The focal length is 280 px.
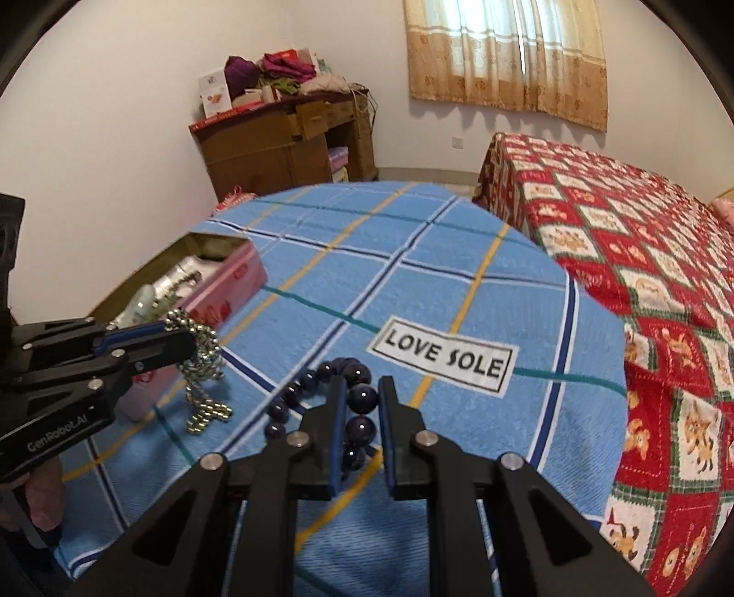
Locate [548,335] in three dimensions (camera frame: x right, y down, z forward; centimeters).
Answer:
(12.2, 1.5, 15.0)

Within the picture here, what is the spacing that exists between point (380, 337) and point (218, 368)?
114 millimetres

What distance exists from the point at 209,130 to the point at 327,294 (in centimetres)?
140.4

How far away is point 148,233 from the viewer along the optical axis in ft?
3.292

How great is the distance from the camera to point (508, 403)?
13.6 centimetres

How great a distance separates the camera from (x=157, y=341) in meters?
0.119

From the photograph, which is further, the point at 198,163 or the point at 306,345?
the point at 198,163

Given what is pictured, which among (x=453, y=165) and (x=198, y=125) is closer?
(x=198, y=125)

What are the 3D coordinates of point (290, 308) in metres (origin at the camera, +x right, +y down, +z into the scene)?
(-0.058, -0.004, 0.237)

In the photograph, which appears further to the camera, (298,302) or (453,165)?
(453,165)

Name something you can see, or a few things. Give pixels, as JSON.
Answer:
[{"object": "dark purple bead bracelet", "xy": [358, 429]}]

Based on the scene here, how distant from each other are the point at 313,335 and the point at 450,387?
10.7 cm

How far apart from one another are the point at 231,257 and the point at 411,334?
166mm

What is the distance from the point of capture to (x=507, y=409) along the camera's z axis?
5.29 inches

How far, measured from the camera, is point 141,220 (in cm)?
94.8

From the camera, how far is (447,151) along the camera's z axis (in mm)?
1828

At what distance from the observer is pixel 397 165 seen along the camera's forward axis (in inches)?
80.91

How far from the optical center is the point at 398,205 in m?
0.338
